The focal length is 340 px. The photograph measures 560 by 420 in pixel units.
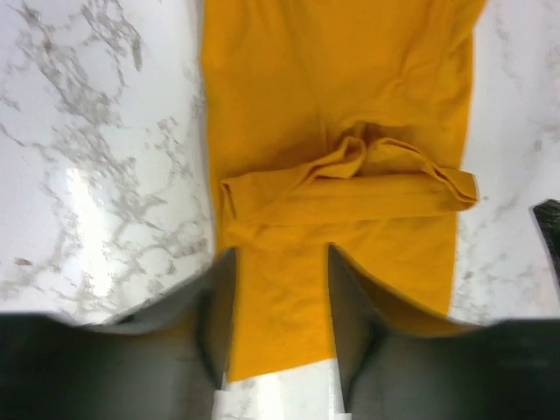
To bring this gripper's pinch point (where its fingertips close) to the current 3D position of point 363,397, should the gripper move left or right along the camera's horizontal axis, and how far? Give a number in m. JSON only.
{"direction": "right", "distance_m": 0.018}

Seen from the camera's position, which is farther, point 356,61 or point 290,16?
point 356,61

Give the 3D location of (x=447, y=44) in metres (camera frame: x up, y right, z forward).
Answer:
(0.127, 0.124, 0.258)

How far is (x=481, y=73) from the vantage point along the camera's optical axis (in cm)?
30.5

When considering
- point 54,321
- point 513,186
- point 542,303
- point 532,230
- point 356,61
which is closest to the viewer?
point 54,321

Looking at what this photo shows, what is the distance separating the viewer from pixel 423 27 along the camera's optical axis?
264mm

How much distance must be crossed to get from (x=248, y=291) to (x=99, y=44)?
0.19m

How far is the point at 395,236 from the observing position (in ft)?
0.99

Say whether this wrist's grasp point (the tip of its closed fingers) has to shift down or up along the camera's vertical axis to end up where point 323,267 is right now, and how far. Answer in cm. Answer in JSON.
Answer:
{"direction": "down", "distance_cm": 2.6}

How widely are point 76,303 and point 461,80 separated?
1.129ft

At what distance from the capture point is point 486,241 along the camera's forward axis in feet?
1.16

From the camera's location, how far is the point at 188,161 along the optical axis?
24.0 centimetres

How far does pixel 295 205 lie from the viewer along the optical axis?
0.24 metres

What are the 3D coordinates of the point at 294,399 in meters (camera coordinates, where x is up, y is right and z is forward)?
(-0.176, 0.009, 0.318)

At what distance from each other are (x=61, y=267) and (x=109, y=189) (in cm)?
6.2

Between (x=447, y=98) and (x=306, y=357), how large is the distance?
24.8cm

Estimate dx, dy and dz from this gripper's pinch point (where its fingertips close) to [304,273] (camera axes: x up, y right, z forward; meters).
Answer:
(-0.031, 0.017, 0.125)

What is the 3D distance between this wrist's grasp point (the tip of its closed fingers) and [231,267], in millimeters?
34

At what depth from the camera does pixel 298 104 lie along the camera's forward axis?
0.799 ft

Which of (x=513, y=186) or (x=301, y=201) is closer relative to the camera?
(x=301, y=201)

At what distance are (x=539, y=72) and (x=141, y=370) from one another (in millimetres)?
416

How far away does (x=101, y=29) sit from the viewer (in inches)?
8.10

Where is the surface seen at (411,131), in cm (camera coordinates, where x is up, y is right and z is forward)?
(6.6, 10.5, 28.4)

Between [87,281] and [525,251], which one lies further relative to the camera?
[525,251]

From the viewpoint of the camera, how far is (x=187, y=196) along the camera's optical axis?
245 mm

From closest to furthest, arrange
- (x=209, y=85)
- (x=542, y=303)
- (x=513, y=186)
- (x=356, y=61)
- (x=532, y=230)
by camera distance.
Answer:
(x=209, y=85)
(x=356, y=61)
(x=513, y=186)
(x=532, y=230)
(x=542, y=303)

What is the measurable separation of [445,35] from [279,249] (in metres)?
0.21
